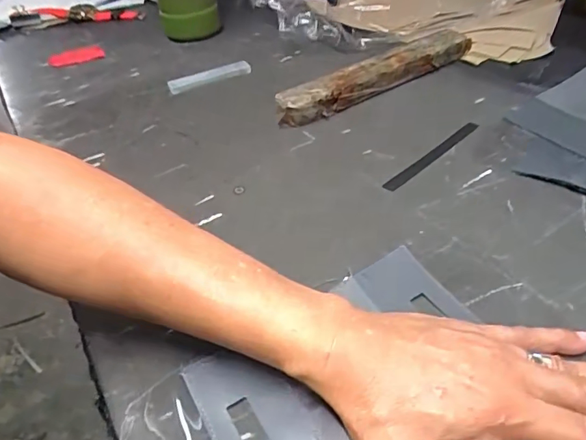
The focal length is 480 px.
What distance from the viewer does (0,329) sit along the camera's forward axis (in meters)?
1.590

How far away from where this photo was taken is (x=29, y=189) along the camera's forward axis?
28.4 cm

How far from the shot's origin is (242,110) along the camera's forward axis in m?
0.582

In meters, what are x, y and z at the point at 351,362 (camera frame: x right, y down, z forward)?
(0.030, 0.072, 0.244)

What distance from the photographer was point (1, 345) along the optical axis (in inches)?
61.01

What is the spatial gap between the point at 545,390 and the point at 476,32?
2.048ft

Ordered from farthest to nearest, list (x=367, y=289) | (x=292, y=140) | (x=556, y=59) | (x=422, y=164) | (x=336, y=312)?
1. (x=556, y=59)
2. (x=292, y=140)
3. (x=422, y=164)
4. (x=367, y=289)
5. (x=336, y=312)

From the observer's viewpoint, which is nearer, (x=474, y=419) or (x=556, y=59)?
(x=474, y=419)

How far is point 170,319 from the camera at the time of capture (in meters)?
0.275

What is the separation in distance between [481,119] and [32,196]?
418 mm

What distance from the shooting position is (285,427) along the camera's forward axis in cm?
27.0

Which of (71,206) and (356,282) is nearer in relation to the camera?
(71,206)

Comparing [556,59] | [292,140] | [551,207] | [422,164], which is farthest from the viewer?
[556,59]

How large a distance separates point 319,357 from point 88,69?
721 millimetres

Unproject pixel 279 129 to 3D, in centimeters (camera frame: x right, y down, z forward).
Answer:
(-1.4, -10.1, 54.6)

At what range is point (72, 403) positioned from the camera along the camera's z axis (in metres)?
1.330

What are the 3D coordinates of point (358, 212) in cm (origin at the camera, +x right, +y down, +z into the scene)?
(5.9, -0.7, 42.7)

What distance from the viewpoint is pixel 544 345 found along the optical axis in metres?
0.271

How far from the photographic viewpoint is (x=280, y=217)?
1.458ft

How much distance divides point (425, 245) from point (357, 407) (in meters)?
0.165

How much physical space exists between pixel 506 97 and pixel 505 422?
418mm

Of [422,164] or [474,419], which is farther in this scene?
[422,164]

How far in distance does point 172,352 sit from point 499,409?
0.671ft
